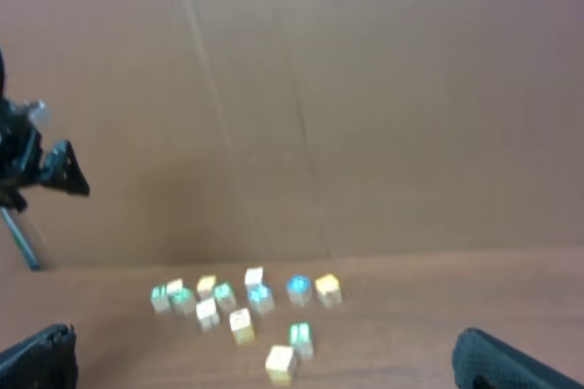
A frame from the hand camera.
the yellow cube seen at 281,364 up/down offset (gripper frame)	0.314m down.
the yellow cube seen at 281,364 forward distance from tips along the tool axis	0.286m.
